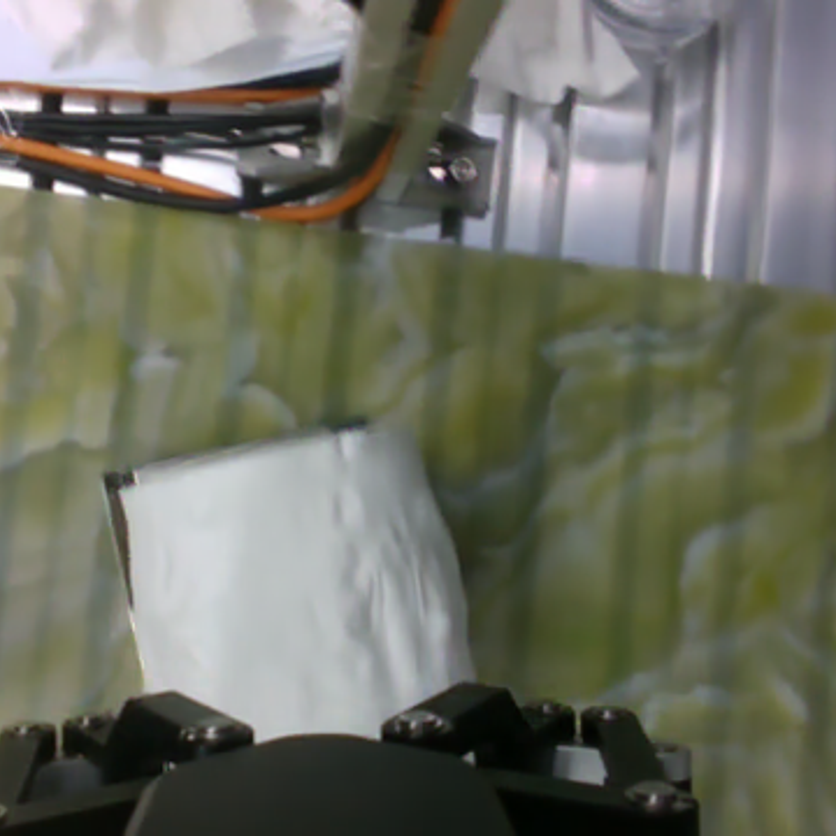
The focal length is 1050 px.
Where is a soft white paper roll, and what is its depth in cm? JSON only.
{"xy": [282, 579], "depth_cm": 28.6}
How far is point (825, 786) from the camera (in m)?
0.408
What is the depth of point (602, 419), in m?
0.411
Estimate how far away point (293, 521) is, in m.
0.288
